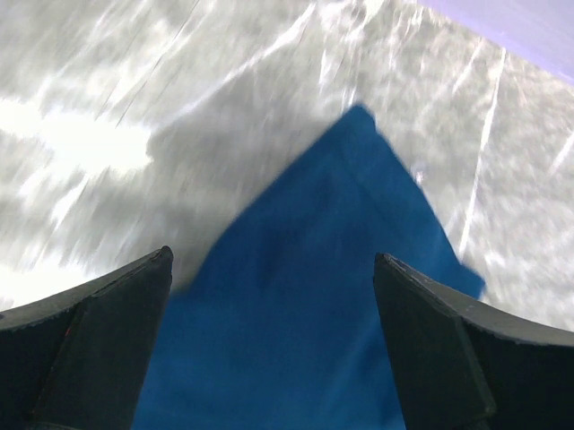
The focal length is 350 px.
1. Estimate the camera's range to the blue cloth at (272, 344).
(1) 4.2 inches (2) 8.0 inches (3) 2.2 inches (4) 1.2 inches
2
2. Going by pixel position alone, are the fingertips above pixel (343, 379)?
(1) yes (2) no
1
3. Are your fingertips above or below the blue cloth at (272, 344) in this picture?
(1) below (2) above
2
